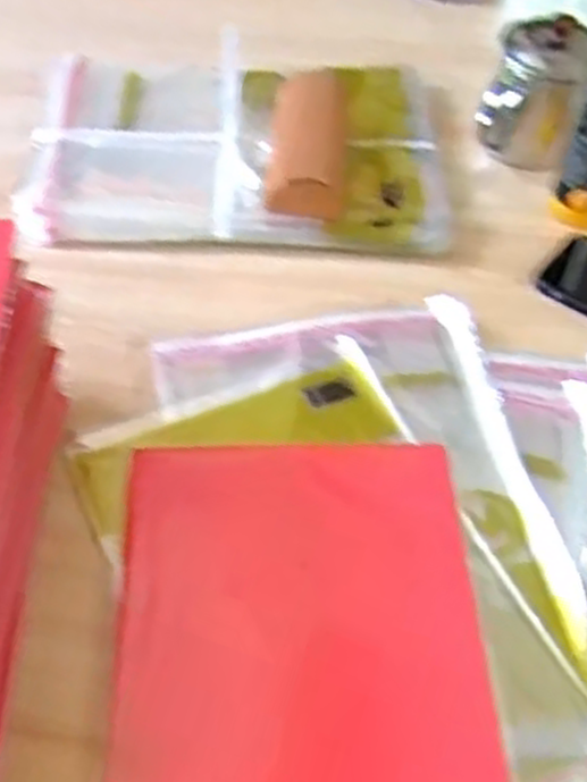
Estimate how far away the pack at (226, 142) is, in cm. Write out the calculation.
Edge pixels: (13, 198), (450, 210)
Physical size ≈ 37.4 cm
Size in the image = sqrt((450 - 13)^2 + (210 - 198)^2) = 437 px
Focal length ≈ 910 px
Distance from the camera = focal length * physical size / size in the image = 910 * 37.4 / 437 = 77.9 cm
